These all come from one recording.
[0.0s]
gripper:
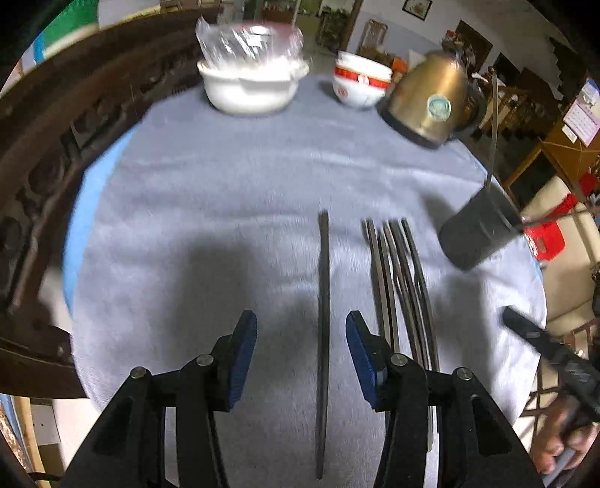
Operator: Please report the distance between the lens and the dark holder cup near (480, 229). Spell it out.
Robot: One hundred ninety-nine millimetres.
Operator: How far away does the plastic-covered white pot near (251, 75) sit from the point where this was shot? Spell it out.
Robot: Two hundred thirty-seven millimetres.
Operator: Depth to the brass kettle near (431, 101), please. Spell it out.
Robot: Three hundred two millimetres.
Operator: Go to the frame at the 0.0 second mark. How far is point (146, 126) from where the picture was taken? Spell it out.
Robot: Two hundred sixty-eight millimetres.
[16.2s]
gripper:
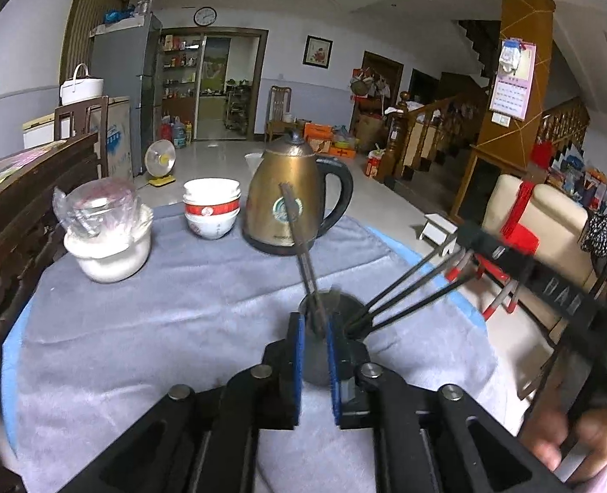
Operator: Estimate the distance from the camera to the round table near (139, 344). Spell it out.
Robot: Two hundred ninety-seven millimetres.
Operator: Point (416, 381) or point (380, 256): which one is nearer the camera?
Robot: Point (416, 381).
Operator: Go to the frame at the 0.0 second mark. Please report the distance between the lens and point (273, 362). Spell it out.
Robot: One hundred sixty-seven millimetres.
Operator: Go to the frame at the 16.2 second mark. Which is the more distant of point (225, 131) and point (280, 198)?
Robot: Point (225, 131).
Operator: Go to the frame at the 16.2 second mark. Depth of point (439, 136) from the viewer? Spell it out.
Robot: Two thousand nine hundred fifty-six millimetres.
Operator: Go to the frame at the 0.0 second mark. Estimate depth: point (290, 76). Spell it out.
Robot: Two hundred fifty-four millimetres.
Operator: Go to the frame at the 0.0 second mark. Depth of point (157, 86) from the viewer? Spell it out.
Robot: Three hundred nineteen millimetres.
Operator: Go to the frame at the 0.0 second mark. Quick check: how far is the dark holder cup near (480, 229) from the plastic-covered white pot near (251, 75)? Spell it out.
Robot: Three hundred forty-eight millimetres.
